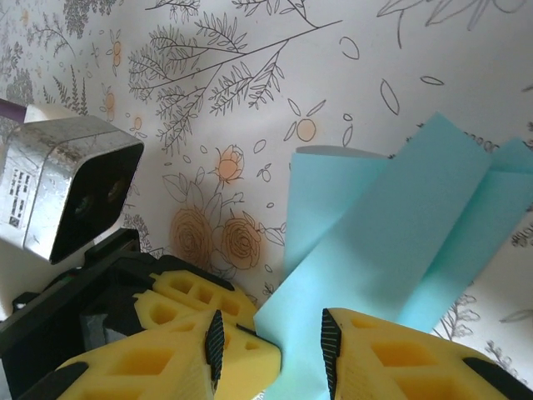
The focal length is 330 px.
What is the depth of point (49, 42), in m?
0.303
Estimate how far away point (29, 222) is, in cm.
10.4
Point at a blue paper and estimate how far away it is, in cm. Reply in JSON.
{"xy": [365, 267], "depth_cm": 11.5}
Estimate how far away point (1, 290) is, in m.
0.122
